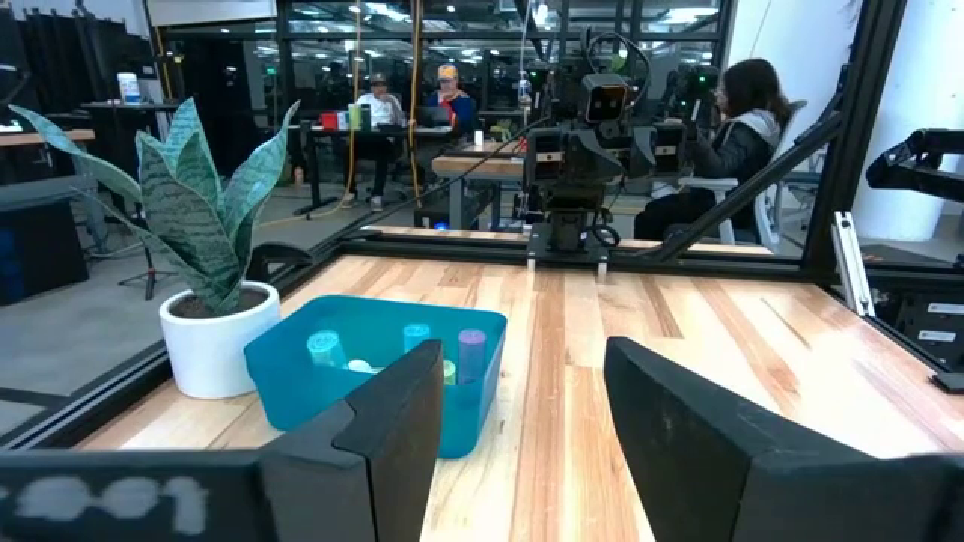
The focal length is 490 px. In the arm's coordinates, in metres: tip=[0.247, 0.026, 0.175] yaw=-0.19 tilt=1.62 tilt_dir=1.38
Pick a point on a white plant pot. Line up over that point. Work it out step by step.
White plant pot: pixel (205, 341)
Spot straight below the gripper: below the picture
Error right in the picture: about -0.233 m
Error up in the picture: about 0.258 m
Picture right, in the arm's axes = (cos(yaw), sin(yaw)) = (cos(-0.19), sin(-0.19)) = (0.982, -0.189)
Picture up, in the arm's axes = (-sin(yaw), cos(yaw)) = (0.189, 0.982)
Move = error right * picture right + error up * picture up = -0.233 * (0.982, -0.189) + 0.258 * (0.189, 0.982) = (-0.180, 0.297) m
New position = tip + move = (0.247, 0.026) + (-0.180, 0.297) = (0.067, 0.323) m
Distance to move = sqrt((-0.180)^2 + 0.297^2) = 0.347 m
Already lined up (within 0.02 m)? 0.347 >= 0.02, so no
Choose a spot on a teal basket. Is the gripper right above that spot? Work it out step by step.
Teal basket: pixel (303, 384)
Spot straight below the gripper: below the picture
Error right in the picture: about -0.139 m
Error up in the picture: about 0.215 m
Picture right, in the arm's axes = (cos(yaw), sin(yaw)) = (cos(-0.19), sin(-0.19)) = (0.982, -0.189)
Picture up, in the arm's axes = (-sin(yaw), cos(yaw)) = (0.189, 0.982)
Move = error right * picture right + error up * picture up = -0.139 * (0.982, -0.189) + 0.215 * (0.189, 0.982) = (-0.096, 0.237) m
New position = tip + move = (0.247, 0.026) + (-0.096, 0.237) = (0.151, 0.263) m
Distance to move = sqrt((-0.096)^2 + 0.237^2) = 0.256 m
Lined up (within 0.02 m)? 0.256 >= 0.02, so no
